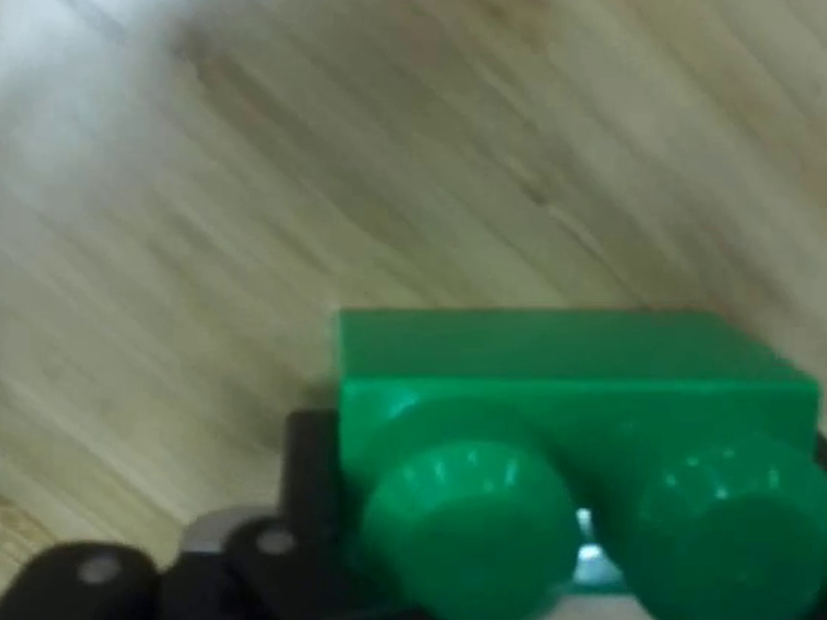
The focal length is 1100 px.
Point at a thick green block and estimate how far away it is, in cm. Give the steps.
Position in the image: (553, 434)
Edges: (344, 476), (826, 476)
Size in pixels = 826 - 344 = 482 px
True size: about 5.8 cm
Distance = focal length * true size / size in pixels = 1100 * 5.8 / 482 = 13.2 cm
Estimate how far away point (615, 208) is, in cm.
17.9
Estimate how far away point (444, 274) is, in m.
0.18
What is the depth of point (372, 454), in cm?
13.7
